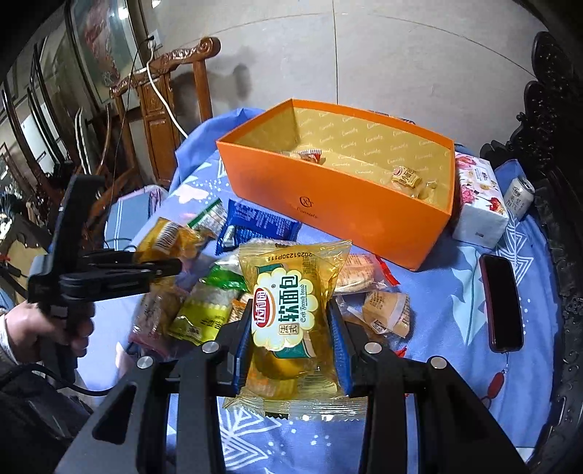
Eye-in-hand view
> Which lies at a shorter distance from the camera: the point at column 449, row 234 or the point at column 118, row 180?
point at column 449, row 234
> Is the point at column 287, row 132 nearer the camera than the point at column 159, row 227 is? (yes/no)
no
> How much distance lies between the point at column 355, row 114 and the point at column 419, row 86, point to point (cm)? Just the number.
21.0
